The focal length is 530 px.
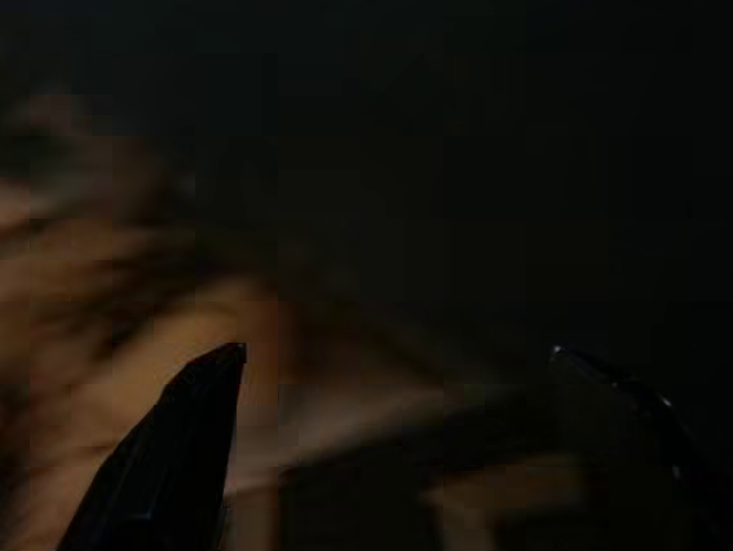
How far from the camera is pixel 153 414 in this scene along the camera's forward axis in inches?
3.19

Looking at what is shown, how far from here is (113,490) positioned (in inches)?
2.66

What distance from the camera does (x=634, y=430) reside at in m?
0.081

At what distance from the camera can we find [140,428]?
0.256ft

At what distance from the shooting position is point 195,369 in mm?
92

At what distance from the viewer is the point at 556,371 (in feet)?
0.357

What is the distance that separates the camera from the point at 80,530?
0.208 feet
